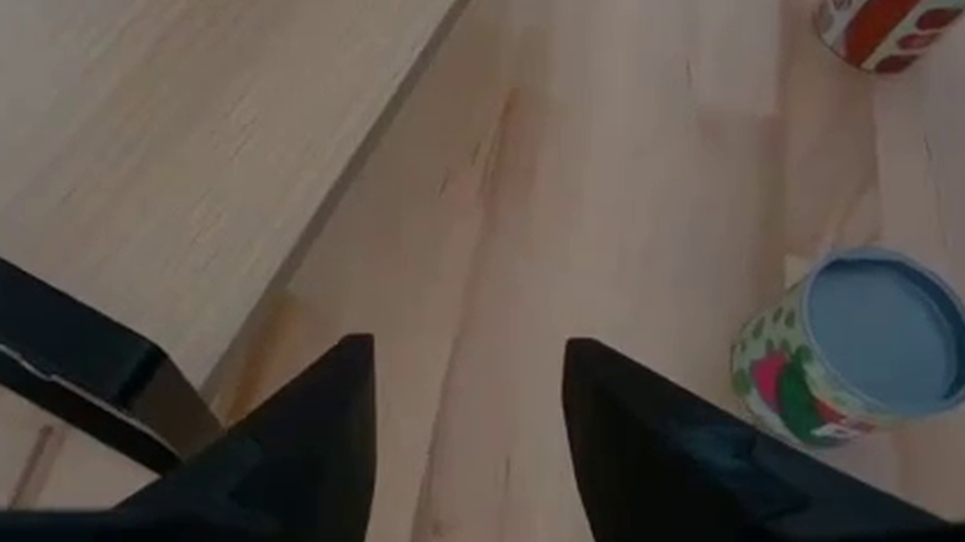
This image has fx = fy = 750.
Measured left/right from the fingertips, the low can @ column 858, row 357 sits 15 centimetres to the right.
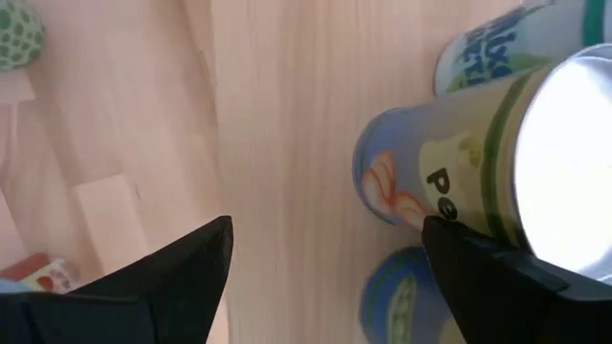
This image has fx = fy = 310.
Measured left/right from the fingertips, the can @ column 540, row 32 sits 8 centimetres to the right.
